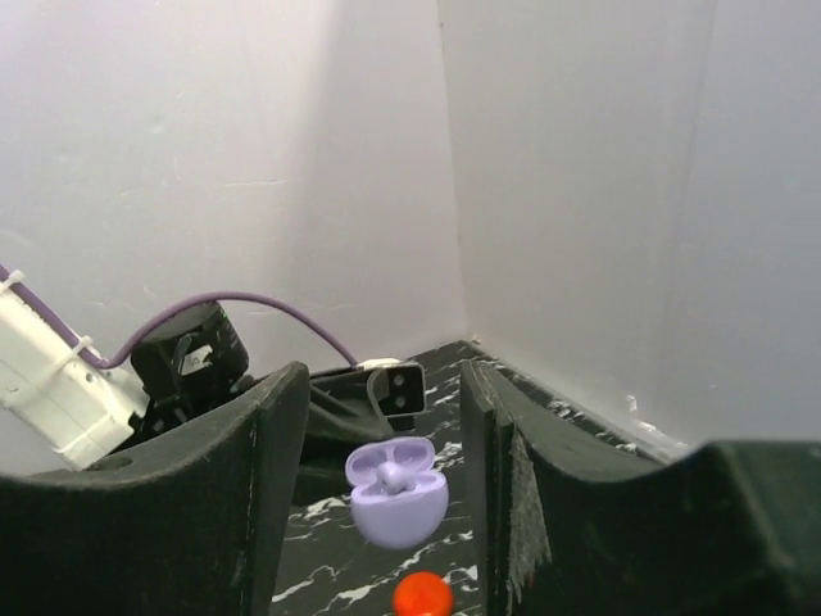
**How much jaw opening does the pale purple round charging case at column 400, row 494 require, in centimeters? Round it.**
I'd put it at 5 cm.

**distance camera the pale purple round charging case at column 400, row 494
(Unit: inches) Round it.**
10 in or so.

